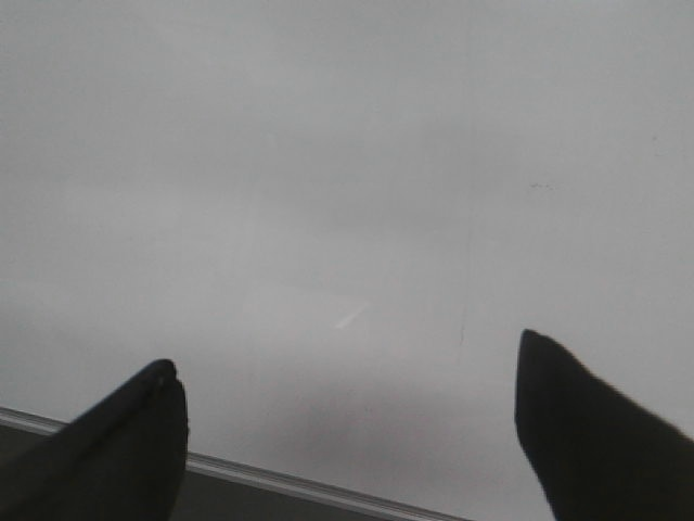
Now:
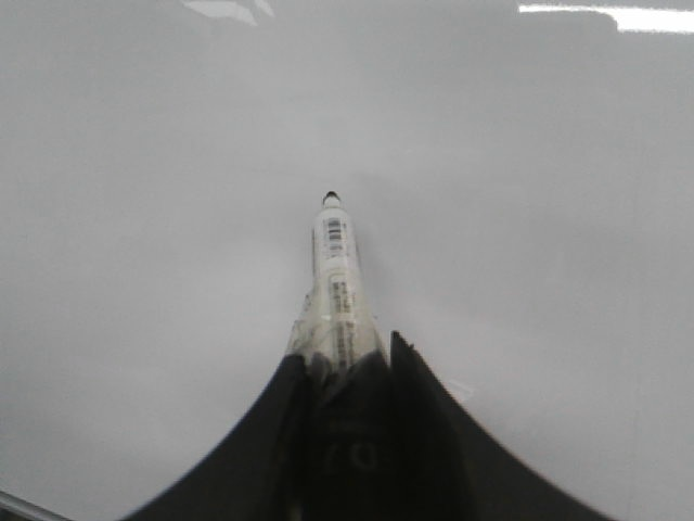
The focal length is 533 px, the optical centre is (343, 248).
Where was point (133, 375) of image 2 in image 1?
[19, 242]
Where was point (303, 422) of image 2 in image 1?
on the gripper
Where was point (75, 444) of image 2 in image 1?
out of view
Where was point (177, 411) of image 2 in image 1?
[66, 277]
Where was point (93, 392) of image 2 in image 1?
out of view
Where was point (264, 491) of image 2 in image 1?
on the gripper
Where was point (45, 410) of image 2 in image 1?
out of view
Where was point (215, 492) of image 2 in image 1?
on the gripper
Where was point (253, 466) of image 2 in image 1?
on the gripper
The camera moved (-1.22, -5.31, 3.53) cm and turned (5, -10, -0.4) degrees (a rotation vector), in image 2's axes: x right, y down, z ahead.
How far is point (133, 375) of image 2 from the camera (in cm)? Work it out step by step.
In image 1: (19, 242)
Lens distortion: small
Without the rotation = (19, 242) rotated by (-5, 10, 0.4) degrees = (135, 285)
Shift in y = 285 - 375 = -90 px
Pixels from centre = 285 - 248 = 37 px
Depth = (focal length * move down - pixels from centre * move ahead) / shift = (533 * (-5.31) - 37 * 3.53) / (-90) = (-2830.23 - 130.61) / (-90) = -2960.84 / (-90) = 32.9 cm
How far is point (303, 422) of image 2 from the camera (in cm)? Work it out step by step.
In image 1: it moves with the camera, so can't triangulate
Depth ≈ 8.5 cm
